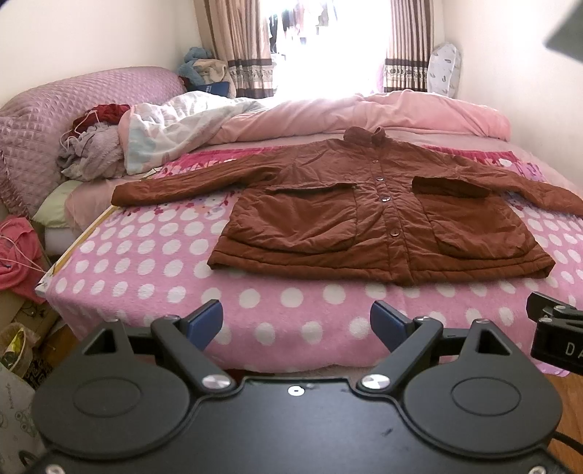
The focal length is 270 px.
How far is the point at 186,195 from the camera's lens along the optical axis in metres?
0.661

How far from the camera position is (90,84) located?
107.7cm

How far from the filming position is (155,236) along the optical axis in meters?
0.538

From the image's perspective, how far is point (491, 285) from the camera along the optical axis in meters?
0.329

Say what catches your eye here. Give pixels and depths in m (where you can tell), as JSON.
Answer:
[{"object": "pink duvet", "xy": [383, 113], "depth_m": 1.036}, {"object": "purple headboard", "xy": [55, 109]}, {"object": "white quilt", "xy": [182, 120], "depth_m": 1.014}, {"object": "pink polka-dot blanket", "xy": [164, 277], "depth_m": 0.430}, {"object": "brown padded jacket", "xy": [379, 215], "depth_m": 0.460}]

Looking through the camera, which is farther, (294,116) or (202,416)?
(294,116)

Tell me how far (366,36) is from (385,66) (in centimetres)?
49.1

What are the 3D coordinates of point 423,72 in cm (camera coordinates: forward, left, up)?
(228.3, -133.9, 176.6)

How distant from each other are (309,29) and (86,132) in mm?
2645

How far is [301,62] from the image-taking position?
8.862 ft

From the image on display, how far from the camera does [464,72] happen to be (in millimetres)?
1866

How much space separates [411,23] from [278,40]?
152.1cm

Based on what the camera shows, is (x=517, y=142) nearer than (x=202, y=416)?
No

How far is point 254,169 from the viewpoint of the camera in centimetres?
65.8

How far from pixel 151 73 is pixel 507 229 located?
2.336 meters

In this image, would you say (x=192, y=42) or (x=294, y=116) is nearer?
(x=294, y=116)

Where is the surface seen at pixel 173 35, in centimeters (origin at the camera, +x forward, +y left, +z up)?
(178.0, 115.1, 185.6)

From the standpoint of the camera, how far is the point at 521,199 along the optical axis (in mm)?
498
